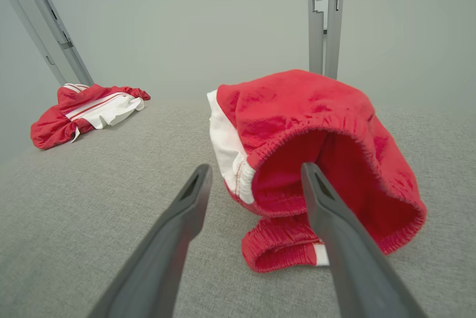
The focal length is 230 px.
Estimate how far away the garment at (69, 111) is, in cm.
46.4
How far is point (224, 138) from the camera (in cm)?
15.5
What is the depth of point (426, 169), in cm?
21.5
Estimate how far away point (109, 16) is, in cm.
78.9
